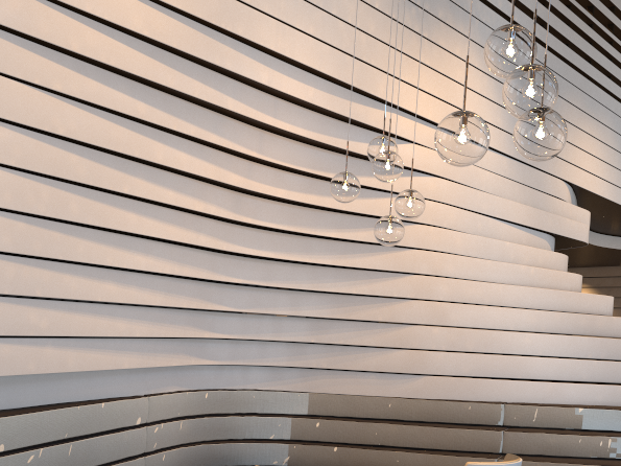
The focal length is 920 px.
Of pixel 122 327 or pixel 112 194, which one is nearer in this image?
pixel 112 194

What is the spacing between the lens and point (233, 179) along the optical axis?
5.38 m

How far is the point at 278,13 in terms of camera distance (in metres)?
5.26

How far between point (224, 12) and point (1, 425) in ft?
7.72

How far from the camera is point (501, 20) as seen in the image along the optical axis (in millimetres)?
7549

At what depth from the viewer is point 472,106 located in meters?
7.16

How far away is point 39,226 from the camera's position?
4.16 metres

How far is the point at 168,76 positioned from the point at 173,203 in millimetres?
677

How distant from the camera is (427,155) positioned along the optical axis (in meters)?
6.65

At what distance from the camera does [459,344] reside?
6710 millimetres

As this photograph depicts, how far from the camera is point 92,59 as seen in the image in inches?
169

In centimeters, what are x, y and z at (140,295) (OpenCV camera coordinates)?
(-92, 34, 499)

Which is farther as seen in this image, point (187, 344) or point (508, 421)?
point (508, 421)

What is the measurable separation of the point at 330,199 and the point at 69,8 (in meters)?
2.38

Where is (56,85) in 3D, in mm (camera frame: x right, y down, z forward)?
(-1105, -636, 4132)

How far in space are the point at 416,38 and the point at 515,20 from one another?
1639 millimetres

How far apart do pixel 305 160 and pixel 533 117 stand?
3065mm

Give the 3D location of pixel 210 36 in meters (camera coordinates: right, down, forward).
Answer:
(-0.51, -1.00, 4.87)

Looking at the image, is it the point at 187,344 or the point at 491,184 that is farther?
the point at 491,184

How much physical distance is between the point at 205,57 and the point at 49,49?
94cm

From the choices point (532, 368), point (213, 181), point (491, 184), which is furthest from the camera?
point (491, 184)

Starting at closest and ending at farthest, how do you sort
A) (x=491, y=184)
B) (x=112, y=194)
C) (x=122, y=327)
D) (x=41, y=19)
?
(x=41, y=19) → (x=112, y=194) → (x=122, y=327) → (x=491, y=184)

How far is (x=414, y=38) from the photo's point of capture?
6455mm
